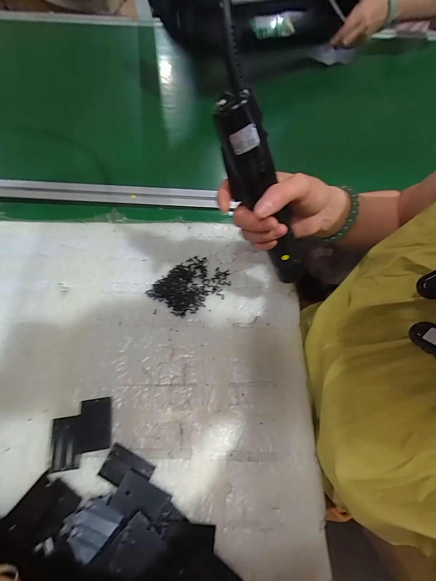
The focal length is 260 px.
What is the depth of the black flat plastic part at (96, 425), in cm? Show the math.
Opposite edges: (94, 399), (94, 451)
Actual span across the line of sight ≈ 6.2 cm
Apparent span = 451 - 399 = 52 px
Distance = focal length * actual span / apparent span = 260 * 6.2 / 52 = 31.0 cm
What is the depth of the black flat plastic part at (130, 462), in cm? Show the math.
Opposite edges: (108, 454), (149, 479)
Actual span across the line of sight ≈ 5.4 cm
Apparent span = sqrt((149 - 108)^2 + (479 - 454)^2) = 48 px
Distance = focal length * actual span / apparent span = 260 * 5.4 / 48 = 29.2 cm
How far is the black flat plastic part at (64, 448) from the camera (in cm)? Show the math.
Opposite edges: (67, 416), (64, 471)
Actual span across the line of sight ≈ 6.3 cm
Apparent span = sqrt((67 - 64)^2 + (471 - 416)^2) = 55 px
Distance = focal length * actual span / apparent span = 260 * 6.3 / 55 = 29.8 cm
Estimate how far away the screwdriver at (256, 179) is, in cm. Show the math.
Opposite edges: (229, 92), (283, 282)
Actual span across the line of sight ≈ 19.8 cm
Apparent span = sqrt((283 - 229)^2 + (282 - 92)^2) = 198 px
Distance = focal length * actual span / apparent span = 260 * 19.8 / 198 = 26.0 cm
